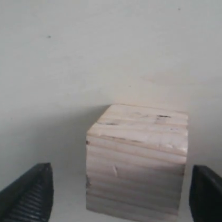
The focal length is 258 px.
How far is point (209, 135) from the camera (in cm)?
16.7
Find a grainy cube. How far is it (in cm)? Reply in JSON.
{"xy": [135, 166], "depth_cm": 13.1}
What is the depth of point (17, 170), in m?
0.219
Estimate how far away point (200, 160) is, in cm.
17.4
